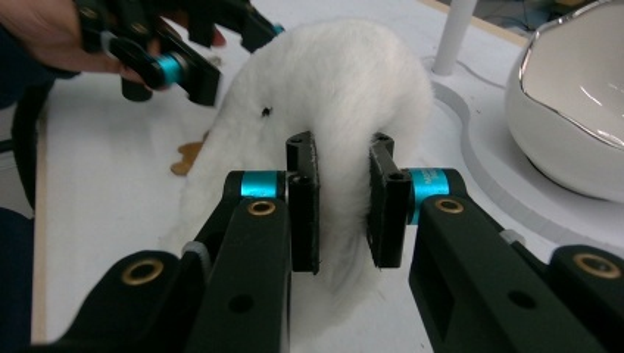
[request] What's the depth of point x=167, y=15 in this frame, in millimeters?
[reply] 229 millimeters
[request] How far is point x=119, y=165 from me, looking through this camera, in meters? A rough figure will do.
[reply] 0.25 meters
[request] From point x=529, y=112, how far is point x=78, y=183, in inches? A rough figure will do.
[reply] 12 inches
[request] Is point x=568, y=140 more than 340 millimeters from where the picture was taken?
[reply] no
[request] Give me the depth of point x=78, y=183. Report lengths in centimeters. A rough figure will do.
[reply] 24 centimeters
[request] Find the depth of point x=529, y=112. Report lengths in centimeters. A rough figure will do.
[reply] 19 centimeters
